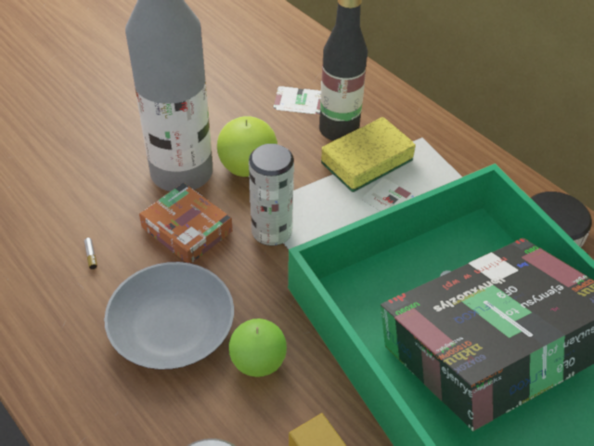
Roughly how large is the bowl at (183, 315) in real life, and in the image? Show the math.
Actual size ≈ 14.6 cm
Opposite edges: (105, 315), (233, 315)
Size in pixels = 233 - 105 = 128 px
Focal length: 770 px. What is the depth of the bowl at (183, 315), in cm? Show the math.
Depth = focal length * actual size / size in pixels = 770 * 14.6 / 128 = 87.8 cm
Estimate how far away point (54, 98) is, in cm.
117.1
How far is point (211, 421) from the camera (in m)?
0.827
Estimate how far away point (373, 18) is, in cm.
165.3
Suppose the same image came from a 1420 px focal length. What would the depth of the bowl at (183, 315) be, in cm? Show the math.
Depth = focal length * actual size / size in pixels = 1420 * 14.6 / 128 = 162.0 cm
